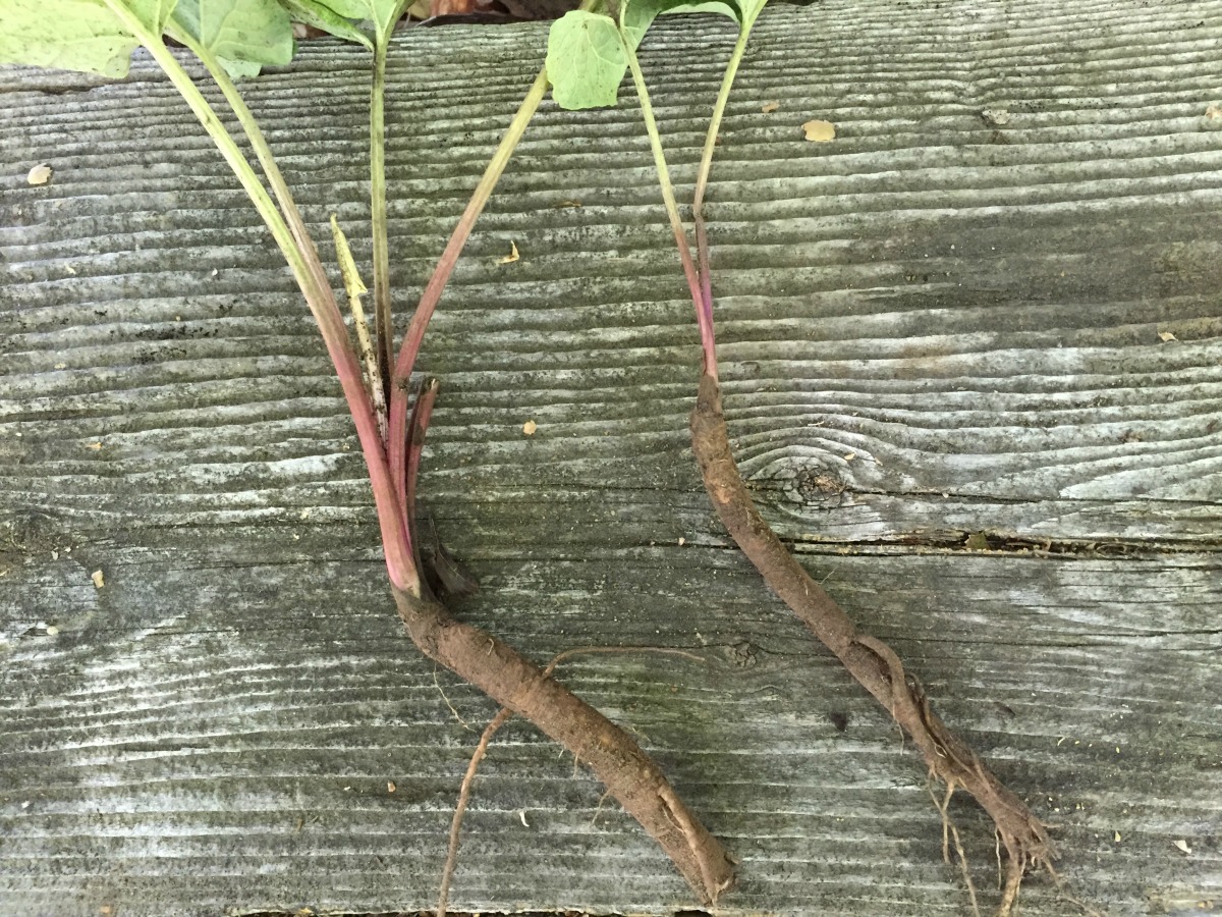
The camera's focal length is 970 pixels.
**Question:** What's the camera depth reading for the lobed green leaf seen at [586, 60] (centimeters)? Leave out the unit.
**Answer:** 20.1

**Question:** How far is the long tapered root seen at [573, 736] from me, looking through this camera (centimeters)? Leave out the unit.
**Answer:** 20.0

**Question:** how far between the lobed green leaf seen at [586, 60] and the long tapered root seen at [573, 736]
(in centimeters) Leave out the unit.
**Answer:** 14.0

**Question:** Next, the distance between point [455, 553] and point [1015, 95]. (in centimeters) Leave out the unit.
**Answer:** 16.2

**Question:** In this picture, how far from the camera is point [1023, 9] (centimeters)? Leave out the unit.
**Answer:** 22.3

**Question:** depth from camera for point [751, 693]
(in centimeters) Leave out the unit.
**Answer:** 20.7

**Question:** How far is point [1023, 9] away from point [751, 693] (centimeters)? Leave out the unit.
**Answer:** 16.8

